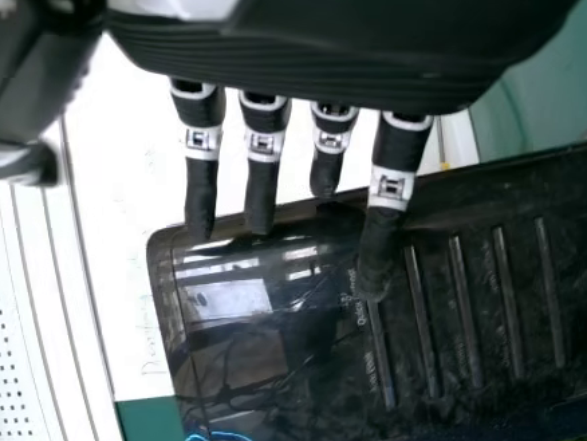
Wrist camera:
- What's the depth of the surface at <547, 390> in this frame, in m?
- Estimated at 0.18 m.
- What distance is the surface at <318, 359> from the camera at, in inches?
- Estimated at 8 in.
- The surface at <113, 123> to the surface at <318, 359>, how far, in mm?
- I get 566 mm.
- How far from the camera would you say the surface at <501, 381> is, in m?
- 0.19 m.
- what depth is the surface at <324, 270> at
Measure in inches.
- Maybe 8 in.
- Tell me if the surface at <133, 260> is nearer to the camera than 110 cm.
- Yes.
